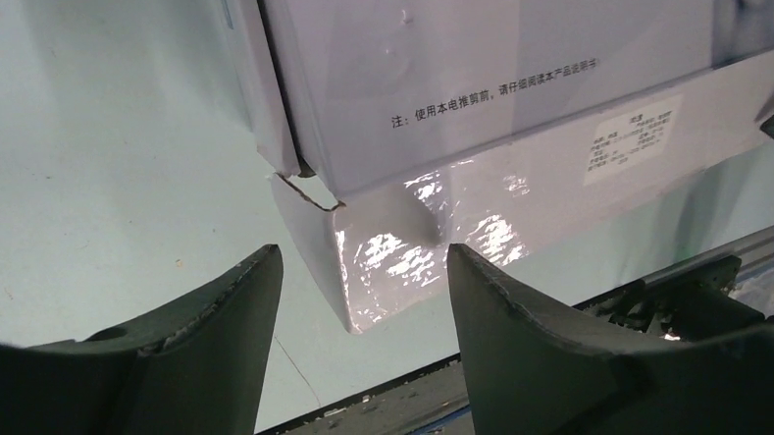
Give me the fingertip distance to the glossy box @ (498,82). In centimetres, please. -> 7.3 centimeters.
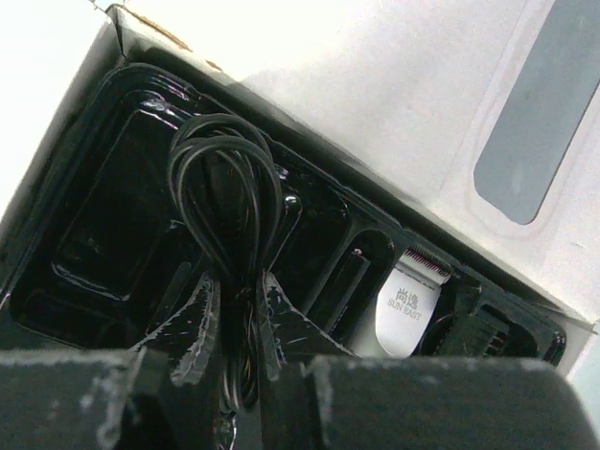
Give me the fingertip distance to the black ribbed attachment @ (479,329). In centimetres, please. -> 13.4 centimeters.
